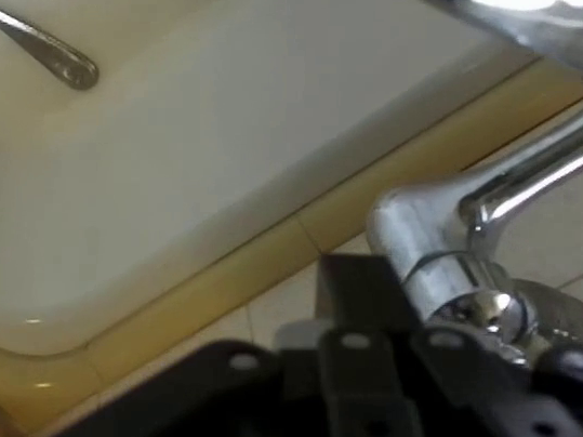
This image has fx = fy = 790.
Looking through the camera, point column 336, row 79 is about 436 mm away.
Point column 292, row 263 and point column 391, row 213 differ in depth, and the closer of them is point column 391, row 213.
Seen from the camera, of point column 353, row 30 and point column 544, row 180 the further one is point column 353, row 30.
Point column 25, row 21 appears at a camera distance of 491 mm.
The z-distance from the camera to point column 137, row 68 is 519 mm.
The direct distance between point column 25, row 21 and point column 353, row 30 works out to 209 mm.
